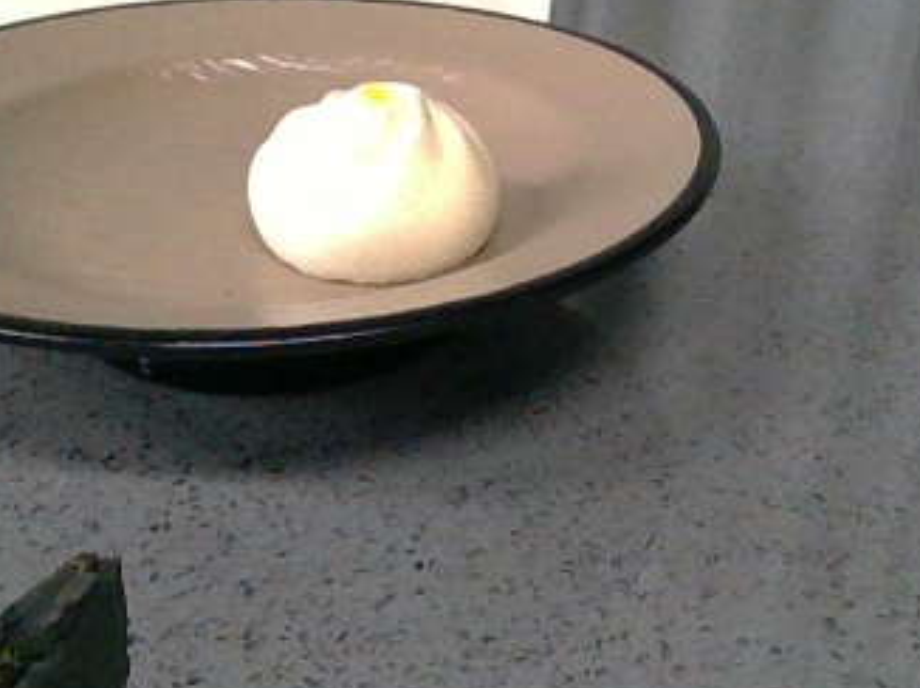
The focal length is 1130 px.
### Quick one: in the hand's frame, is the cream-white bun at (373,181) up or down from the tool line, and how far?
You'd move 2.4 cm down.

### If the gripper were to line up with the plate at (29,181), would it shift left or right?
For the plate at (29,181), it's left.

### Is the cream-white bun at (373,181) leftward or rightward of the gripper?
Left, no doubt.

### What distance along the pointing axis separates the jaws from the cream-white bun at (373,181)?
Approx. 15.5 cm.

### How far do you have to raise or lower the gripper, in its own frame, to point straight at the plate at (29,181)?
It's 4.2 cm down.

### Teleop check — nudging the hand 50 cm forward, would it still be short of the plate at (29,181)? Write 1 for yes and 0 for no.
0

